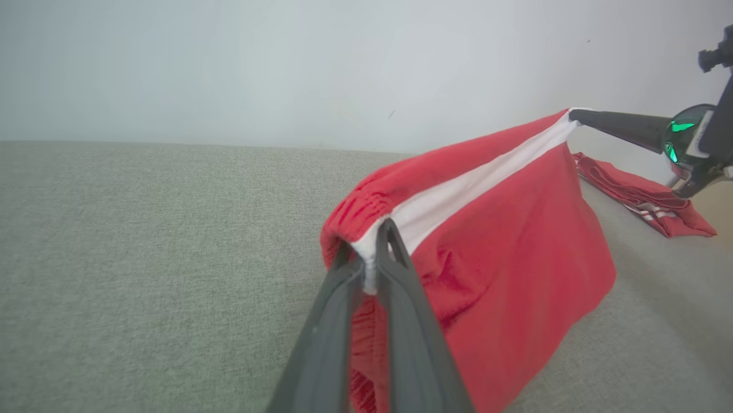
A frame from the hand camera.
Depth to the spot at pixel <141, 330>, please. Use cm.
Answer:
13.8 centimeters
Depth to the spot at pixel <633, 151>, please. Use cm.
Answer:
77.4 centimeters
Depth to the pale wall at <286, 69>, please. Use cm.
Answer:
41.8 centimeters
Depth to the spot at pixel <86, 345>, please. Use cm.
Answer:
12.7 centimeters
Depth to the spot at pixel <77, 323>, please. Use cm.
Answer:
13.2 centimeters
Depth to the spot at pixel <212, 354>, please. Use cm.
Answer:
13.8 centimeters
